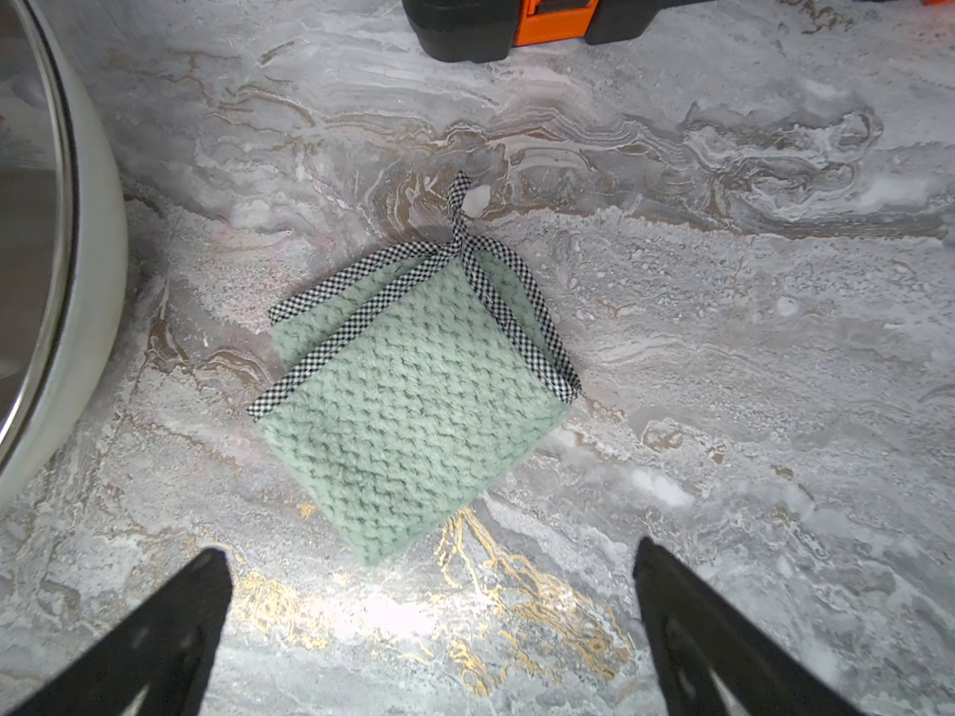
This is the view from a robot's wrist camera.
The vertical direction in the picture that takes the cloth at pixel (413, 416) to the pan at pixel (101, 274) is up.
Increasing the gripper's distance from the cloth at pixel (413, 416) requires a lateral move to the right.
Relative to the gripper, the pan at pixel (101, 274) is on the left.
